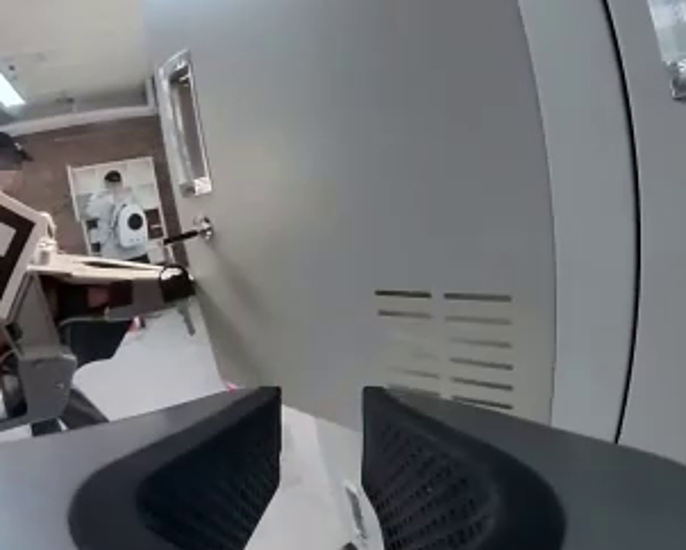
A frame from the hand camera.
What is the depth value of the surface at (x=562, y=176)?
10.3 centimeters
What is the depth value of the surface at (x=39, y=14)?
149.3 centimeters
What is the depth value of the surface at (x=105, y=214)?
302.2 centimeters
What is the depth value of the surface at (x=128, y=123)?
308.2 centimeters
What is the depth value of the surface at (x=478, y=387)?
16.3 centimeters
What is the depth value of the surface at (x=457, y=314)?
15.8 centimeters
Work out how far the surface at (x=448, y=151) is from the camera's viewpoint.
13.4 centimeters
